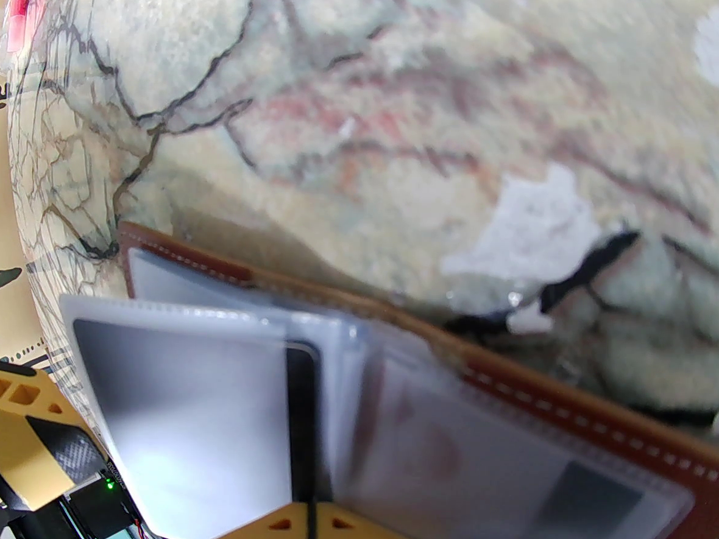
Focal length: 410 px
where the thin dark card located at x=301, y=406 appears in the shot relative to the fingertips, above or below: above
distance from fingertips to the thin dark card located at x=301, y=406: 3 cm
